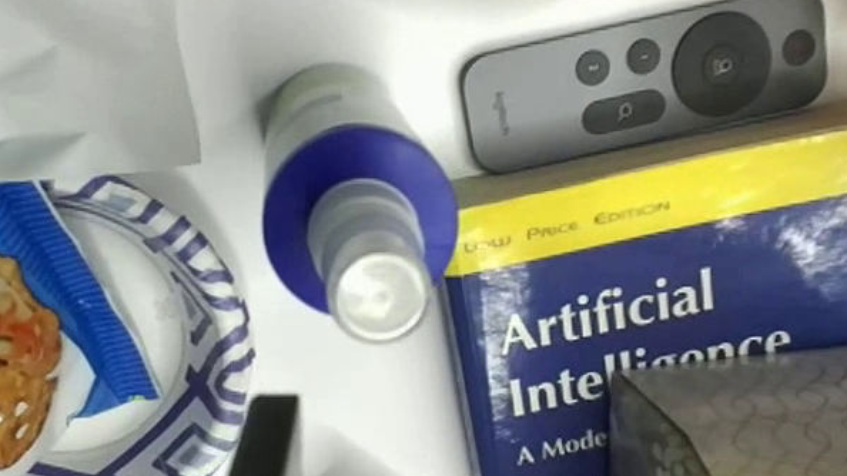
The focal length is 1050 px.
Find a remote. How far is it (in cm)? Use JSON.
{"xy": [662, 76], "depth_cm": 39.3}
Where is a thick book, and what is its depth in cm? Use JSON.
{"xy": [732, 244], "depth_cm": 38.0}
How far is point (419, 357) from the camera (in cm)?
42.8
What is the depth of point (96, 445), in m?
0.423
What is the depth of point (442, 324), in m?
0.424
